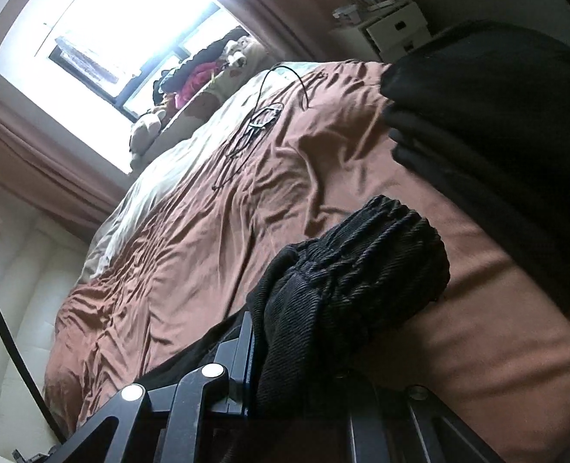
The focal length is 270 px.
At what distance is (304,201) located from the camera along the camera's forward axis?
0.398 meters

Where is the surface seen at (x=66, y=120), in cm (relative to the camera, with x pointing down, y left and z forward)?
(-72.4, 132.2, 119.1)

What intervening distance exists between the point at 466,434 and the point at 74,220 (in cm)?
202.8

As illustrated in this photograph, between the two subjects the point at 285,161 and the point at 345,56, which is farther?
the point at 345,56

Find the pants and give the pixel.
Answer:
(346, 271)

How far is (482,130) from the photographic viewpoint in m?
0.161

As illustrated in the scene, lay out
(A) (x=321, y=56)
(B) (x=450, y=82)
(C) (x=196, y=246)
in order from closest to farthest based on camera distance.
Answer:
(B) (x=450, y=82), (C) (x=196, y=246), (A) (x=321, y=56)

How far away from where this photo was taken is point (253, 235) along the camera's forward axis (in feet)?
1.443

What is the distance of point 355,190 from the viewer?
34.2 cm

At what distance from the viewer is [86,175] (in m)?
1.346

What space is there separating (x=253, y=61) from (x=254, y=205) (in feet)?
3.973

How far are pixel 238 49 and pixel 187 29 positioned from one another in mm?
976

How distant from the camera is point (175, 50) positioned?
1845 mm

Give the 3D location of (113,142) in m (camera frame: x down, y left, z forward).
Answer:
(-0.622, 1.128, 1.510)

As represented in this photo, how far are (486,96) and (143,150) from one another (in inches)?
63.62

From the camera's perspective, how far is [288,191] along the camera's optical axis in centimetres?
43.4

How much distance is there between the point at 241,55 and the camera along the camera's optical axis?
1267 mm
